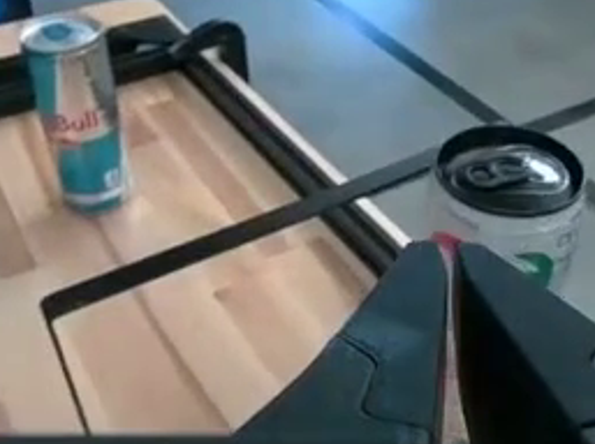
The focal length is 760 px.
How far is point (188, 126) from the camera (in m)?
0.646
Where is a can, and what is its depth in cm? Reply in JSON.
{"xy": [63, 42], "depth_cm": 48.3}
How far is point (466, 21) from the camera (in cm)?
271.8
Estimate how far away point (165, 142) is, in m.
0.626
